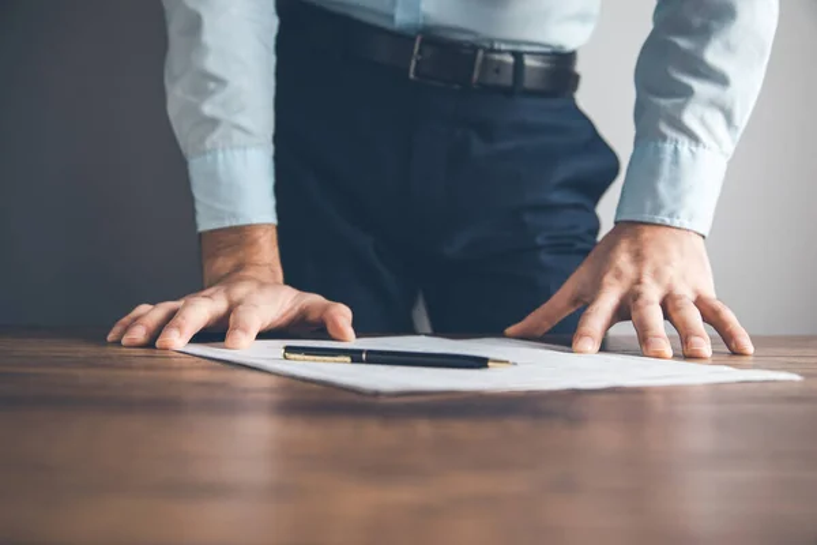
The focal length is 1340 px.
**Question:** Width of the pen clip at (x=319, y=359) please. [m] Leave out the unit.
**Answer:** 0.003

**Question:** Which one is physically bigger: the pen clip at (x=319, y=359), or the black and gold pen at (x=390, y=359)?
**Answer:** black and gold pen

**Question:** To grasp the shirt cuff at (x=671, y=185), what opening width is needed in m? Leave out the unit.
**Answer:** 0.082

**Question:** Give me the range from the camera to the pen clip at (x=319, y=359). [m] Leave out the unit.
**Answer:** 0.831

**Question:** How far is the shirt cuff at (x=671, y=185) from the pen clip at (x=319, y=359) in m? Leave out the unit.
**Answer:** 0.386

